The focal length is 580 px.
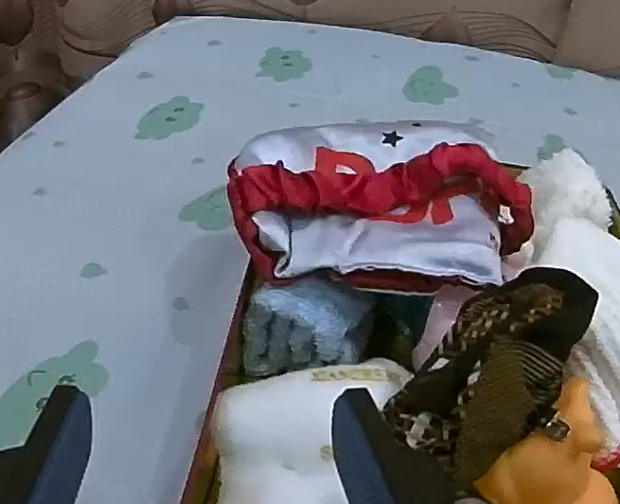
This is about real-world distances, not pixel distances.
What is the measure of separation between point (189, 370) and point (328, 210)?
0.302ft

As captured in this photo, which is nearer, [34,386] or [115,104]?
[34,386]

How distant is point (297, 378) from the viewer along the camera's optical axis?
0.590ft

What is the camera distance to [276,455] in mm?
173

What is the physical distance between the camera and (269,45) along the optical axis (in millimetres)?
510

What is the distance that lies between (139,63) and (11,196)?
8.04 inches

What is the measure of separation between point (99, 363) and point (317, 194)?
0.121 m

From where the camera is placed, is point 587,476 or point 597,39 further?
point 597,39

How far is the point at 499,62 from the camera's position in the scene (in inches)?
19.74

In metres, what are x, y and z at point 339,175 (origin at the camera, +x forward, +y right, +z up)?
(0.224, 0.012, 0.029)

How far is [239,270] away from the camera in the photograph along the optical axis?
287mm

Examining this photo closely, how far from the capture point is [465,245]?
19.8 centimetres

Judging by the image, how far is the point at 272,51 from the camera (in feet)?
1.638

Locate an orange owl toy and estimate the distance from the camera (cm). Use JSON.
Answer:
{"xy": [552, 489], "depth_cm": 14.9}

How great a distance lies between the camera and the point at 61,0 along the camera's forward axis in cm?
54.4

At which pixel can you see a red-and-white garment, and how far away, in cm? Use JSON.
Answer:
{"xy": [372, 205], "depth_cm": 21.6}

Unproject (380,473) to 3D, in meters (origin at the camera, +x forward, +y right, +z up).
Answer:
(0.094, 0.013, -0.037)

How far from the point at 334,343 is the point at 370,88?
0.965ft

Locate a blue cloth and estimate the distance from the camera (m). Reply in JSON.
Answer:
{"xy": [306, 328], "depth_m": 0.213}

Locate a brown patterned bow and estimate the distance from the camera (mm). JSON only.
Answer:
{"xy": [495, 356], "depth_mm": 147}

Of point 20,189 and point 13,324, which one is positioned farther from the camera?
point 20,189
